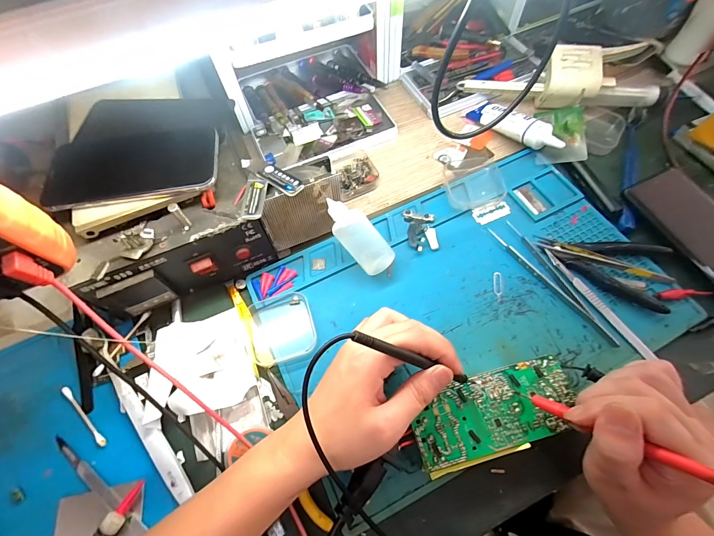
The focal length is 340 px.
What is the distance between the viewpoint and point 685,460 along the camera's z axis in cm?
18.6

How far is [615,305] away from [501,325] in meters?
0.109

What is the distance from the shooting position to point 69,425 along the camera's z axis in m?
0.298

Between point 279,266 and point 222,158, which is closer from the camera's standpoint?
point 222,158

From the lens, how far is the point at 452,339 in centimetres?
32.2

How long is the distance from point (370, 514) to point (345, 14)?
0.510 meters

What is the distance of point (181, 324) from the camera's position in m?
0.333

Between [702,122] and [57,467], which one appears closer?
[57,467]

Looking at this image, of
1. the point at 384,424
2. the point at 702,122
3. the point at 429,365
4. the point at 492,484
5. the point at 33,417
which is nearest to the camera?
the point at 384,424

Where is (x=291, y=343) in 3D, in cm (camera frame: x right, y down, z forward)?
(-6.4, 7.3, 32.5)

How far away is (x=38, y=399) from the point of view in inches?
12.09

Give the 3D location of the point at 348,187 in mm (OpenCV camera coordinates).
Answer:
(-10, -96, 401)

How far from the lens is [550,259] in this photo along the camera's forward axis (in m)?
0.344

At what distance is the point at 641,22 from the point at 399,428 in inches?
24.51

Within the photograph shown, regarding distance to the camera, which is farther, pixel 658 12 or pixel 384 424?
pixel 658 12

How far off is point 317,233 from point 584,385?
11.22 inches

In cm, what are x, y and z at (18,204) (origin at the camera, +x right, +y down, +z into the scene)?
(-18.5, -3.4, 18.5)

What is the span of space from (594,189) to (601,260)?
94 mm

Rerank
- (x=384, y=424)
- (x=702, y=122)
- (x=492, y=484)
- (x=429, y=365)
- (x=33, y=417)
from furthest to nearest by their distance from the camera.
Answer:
1. (x=702, y=122)
2. (x=33, y=417)
3. (x=492, y=484)
4. (x=429, y=365)
5. (x=384, y=424)

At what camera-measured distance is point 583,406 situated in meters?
0.223

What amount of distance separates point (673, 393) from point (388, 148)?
36.0cm

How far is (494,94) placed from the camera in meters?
0.451

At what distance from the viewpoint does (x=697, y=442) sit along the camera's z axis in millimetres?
196
